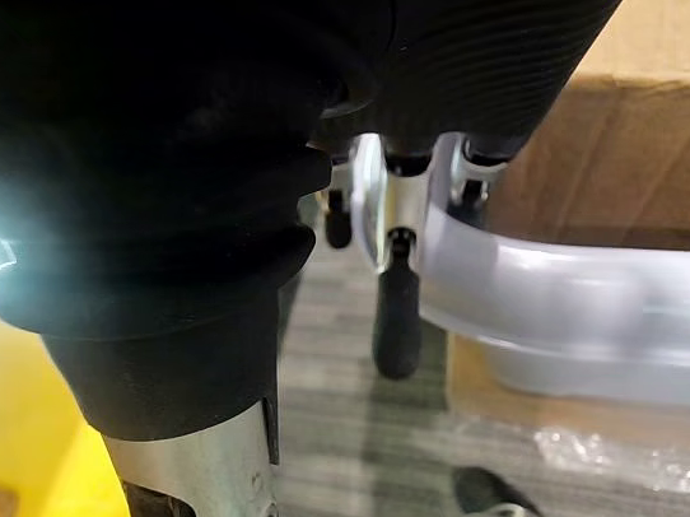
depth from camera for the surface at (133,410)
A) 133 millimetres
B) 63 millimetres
B) 63 millimetres

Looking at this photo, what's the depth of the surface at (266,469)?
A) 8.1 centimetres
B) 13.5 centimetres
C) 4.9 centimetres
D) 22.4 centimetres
A) 8.1 centimetres

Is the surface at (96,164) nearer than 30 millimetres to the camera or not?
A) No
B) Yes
A) No

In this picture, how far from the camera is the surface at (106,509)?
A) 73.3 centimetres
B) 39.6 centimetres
B) 39.6 centimetres

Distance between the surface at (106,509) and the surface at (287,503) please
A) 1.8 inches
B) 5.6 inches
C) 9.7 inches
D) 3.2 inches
C) 9.7 inches

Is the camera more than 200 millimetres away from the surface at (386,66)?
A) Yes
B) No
B) No

